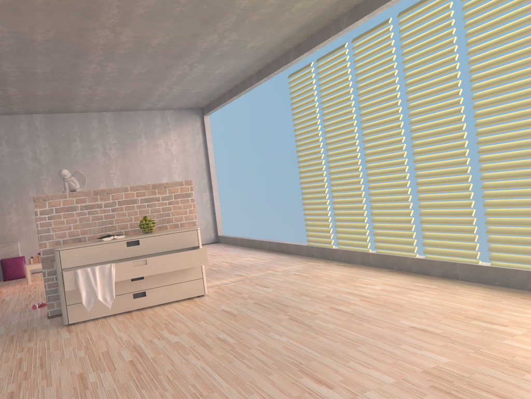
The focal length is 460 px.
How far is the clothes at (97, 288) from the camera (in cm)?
350.4
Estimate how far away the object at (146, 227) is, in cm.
411.0
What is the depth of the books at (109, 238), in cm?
391.3
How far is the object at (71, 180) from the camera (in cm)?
414.1
